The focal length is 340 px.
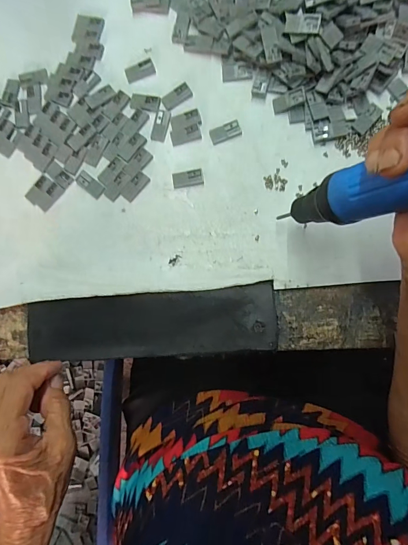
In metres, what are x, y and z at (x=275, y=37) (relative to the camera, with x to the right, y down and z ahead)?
(0.062, -0.202, 0.295)

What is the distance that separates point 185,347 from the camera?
0.282 m

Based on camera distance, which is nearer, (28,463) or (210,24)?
(28,463)

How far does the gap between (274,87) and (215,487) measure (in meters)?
0.340

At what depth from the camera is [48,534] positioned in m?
0.239

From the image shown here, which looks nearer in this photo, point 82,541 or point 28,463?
point 28,463

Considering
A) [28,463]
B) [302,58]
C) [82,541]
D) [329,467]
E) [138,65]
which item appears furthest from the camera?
[82,541]

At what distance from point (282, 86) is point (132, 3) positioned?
0.551ft

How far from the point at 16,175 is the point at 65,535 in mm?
458

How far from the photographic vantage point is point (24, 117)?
1.086 feet

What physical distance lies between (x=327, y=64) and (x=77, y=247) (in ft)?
0.878

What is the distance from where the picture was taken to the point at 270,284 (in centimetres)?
28.3

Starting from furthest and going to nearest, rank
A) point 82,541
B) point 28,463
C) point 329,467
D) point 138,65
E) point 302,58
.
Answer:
point 82,541 → point 138,65 → point 302,58 → point 329,467 → point 28,463

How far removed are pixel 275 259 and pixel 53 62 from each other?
289 millimetres

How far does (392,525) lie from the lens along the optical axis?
210 millimetres

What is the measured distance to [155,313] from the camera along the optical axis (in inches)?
11.31

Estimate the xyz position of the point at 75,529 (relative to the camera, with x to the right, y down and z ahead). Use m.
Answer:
(-0.169, 0.338, 0.451)

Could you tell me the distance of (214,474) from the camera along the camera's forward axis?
0.878ft

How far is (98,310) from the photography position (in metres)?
0.289

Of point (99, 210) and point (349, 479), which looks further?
point (99, 210)

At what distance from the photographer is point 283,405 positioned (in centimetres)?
34.1

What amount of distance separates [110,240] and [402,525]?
0.294 meters

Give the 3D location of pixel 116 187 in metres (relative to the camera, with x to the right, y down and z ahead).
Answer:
(-0.080, -0.078, 0.314)
